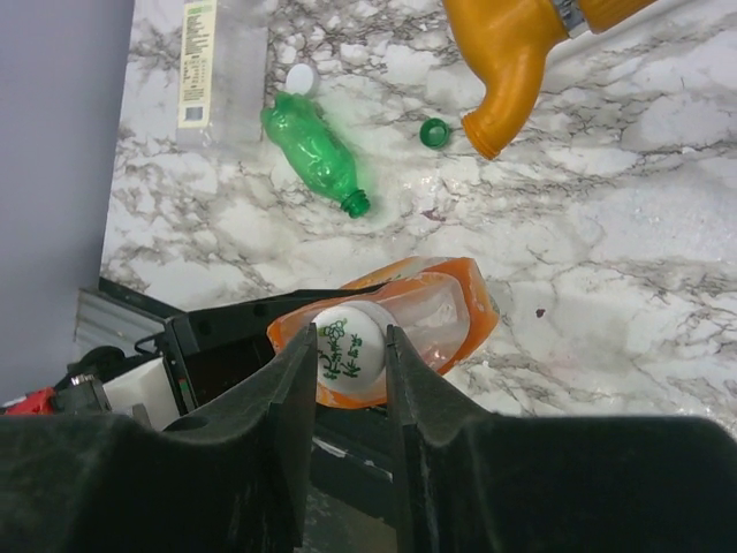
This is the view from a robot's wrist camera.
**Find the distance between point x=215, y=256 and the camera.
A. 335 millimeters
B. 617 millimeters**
B

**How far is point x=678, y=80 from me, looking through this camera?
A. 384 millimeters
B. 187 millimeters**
A

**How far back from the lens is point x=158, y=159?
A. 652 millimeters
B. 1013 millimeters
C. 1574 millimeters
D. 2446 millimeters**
A

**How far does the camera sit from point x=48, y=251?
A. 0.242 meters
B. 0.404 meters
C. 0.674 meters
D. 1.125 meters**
C

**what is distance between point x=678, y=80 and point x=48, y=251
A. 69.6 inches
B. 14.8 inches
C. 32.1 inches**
C

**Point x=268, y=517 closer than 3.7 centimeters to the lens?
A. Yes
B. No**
B

